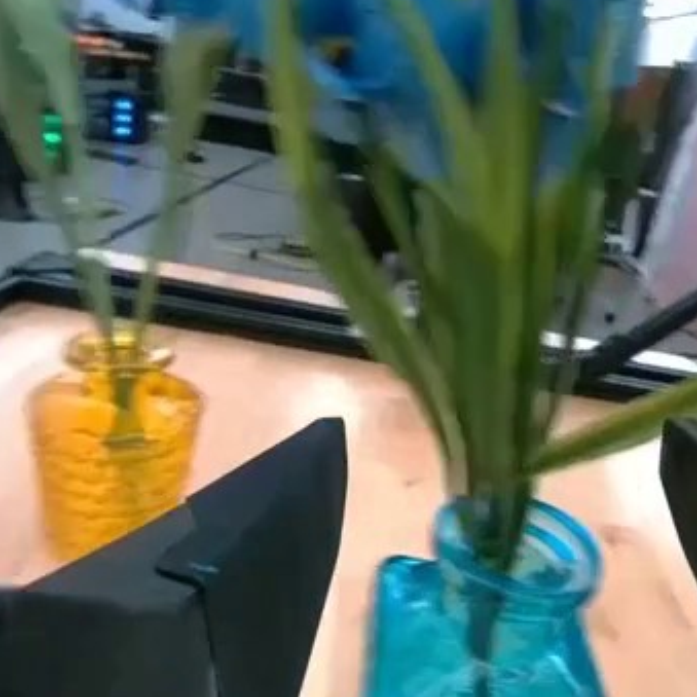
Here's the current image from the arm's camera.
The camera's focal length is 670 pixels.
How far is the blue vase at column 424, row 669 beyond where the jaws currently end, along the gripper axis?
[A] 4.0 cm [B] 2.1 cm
[A]

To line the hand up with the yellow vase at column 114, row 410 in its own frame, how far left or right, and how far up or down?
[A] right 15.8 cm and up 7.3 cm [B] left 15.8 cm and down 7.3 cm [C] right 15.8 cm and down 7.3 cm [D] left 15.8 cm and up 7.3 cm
[B]

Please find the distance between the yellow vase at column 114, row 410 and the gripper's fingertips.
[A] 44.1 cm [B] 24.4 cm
[B]

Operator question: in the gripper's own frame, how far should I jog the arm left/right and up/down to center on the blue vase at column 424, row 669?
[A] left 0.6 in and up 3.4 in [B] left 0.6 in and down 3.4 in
[B]

